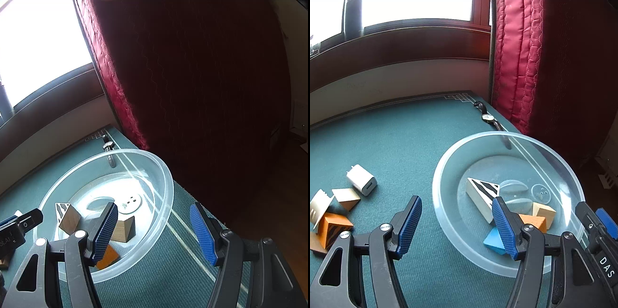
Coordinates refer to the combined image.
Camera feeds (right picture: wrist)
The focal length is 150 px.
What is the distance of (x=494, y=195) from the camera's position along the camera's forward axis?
0.16 metres

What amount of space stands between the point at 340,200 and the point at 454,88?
1.526ft

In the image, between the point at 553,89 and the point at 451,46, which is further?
the point at 451,46

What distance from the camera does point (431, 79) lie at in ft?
1.38

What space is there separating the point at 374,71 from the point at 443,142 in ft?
1.05

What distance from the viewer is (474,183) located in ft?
0.56

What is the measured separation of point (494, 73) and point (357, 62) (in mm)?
405

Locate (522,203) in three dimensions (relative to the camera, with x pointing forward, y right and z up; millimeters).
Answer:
(188, 84, -69)

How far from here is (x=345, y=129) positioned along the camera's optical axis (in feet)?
0.92

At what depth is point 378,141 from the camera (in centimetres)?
25.8

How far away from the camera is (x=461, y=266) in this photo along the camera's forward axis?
0.407ft

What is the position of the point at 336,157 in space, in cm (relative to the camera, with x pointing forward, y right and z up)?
(21.3, -25.9, -0.3)

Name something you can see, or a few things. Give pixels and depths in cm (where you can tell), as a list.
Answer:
- clear plastic bowl [446, 213]
- brown block [313, 243]
- blue block [493, 242]: 13.7 cm
- zebra-striped triangular block [483, 193]: 16.2 cm
- white charger [362, 182]: 16.2 cm
- plain wooden block [543, 212]: 16.0 cm

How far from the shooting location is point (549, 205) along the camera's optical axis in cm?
18.6

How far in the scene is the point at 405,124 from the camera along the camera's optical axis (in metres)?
0.31

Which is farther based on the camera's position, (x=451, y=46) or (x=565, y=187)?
(x=451, y=46)

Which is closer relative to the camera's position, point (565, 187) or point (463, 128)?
point (565, 187)

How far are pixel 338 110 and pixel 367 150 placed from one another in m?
0.28
